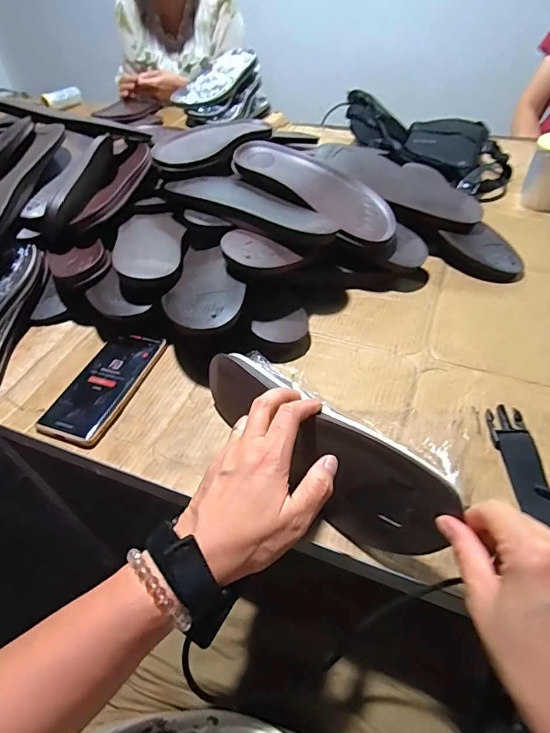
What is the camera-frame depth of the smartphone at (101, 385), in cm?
50.6
